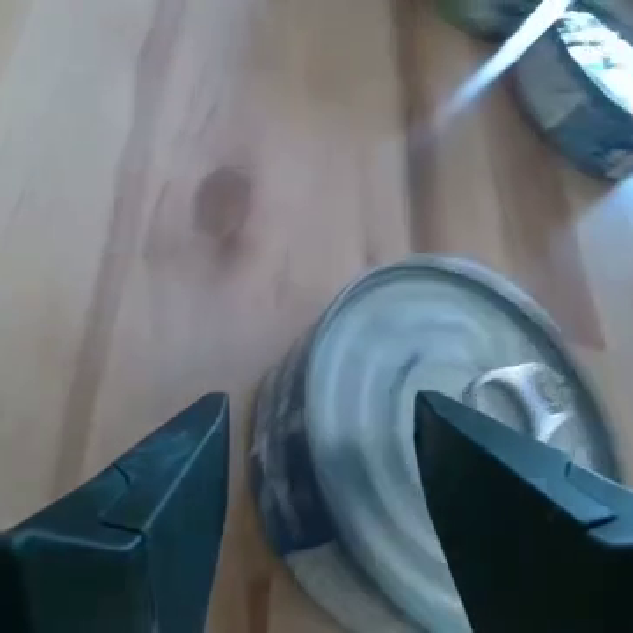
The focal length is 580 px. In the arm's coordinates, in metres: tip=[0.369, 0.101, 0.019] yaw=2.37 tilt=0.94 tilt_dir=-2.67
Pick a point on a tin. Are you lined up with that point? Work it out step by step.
Tin: pixel (373, 422)
Where the gripper would land if lowered straight down: (322, 423)
Error right in the image ≈ 0.012 m
Error up in the image ≈ 0.002 m
Image right, in the arm's axes = (cos(yaw), sin(yaw)) = (cos(2.37), sin(2.37)) = (-0.717, 0.697)
Image up, in the arm's axes = (-sin(yaw), cos(yaw)) = (-0.697, -0.717)
Move = error right × image right + error up × image up = 0.012 × (-0.717, 0.697) + 0.002 × (-0.697, -0.717) = (-0.010, 0.007) m
Target = tip + move = (0.369, 0.101) + (-0.010, 0.007) = (0.359, 0.108) m
Distance to move = √((-0.010)² + 0.007²) = 0.012 m
Lined up (within 0.02 m)? 0.012 < 0.02, so yes
